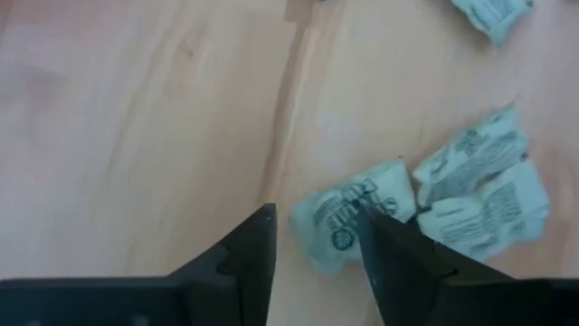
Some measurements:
the white sachet seen at [322, 216] z-depth: 114 millimeters
